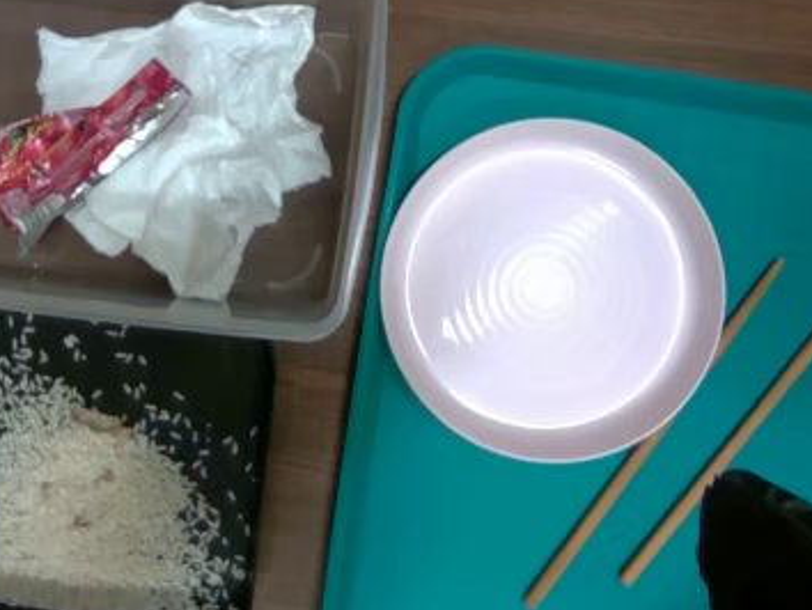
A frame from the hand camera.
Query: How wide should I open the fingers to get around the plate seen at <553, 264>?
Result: about 0.187 meters
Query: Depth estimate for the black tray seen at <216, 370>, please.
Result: about 0.425 meters
